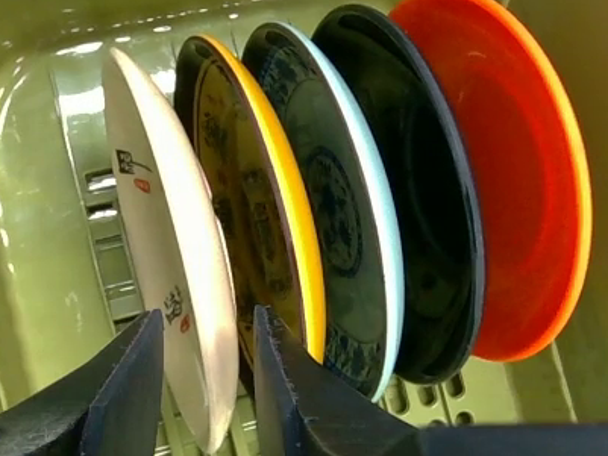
Query: If the black plate located at [440, 211] is the target, which direction of camera turn would worsen the aim, right or left?
Result: left
Query: The black plate located at [440, 211] lands on which side, right or left, if the image is flipped side-to-side?
Result: left
